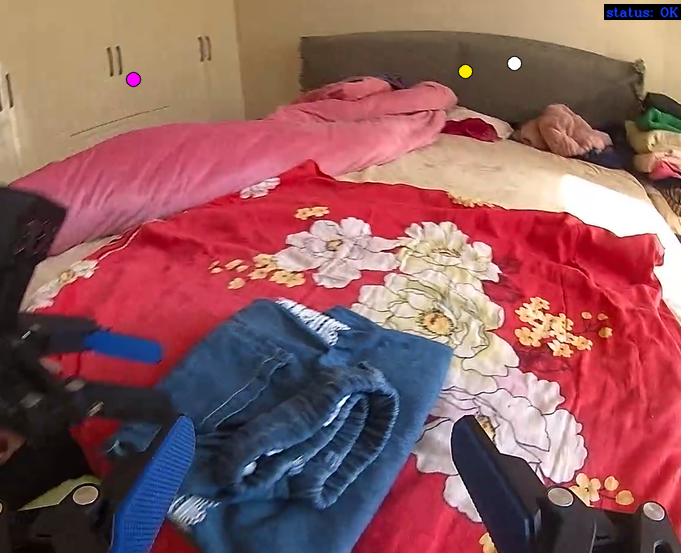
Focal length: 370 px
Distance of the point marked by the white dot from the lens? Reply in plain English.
1.64 m or so.
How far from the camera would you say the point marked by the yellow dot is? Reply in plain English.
That's 1.80 m.
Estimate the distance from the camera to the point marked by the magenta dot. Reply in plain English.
The camera is 1.97 m from the point marked by the magenta dot.
